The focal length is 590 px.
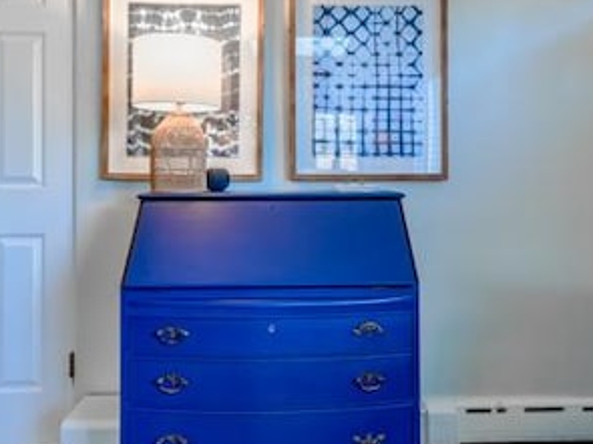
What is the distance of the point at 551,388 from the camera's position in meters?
2.35

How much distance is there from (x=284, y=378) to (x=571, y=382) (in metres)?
1.30

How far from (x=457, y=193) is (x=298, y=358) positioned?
0.98 metres

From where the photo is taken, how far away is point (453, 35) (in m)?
2.22

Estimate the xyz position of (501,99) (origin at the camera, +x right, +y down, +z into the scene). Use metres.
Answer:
(0.80, -0.48, 2.25)

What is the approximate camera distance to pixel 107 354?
2291 mm

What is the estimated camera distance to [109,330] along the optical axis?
7.49 feet

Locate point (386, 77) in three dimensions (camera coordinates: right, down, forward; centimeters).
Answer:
(35, -56, 221)

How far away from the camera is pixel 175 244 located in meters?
1.75

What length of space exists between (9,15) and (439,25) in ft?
5.41

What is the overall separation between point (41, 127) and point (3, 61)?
291 mm

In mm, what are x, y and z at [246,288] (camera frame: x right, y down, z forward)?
(-141, 182, 1687)

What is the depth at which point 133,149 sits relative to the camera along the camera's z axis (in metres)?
2.21

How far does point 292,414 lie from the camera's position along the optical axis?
5.56 feet

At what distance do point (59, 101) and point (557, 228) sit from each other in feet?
6.53

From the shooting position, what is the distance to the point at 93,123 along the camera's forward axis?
221cm

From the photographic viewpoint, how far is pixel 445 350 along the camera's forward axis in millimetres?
2326

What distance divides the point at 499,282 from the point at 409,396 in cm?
79
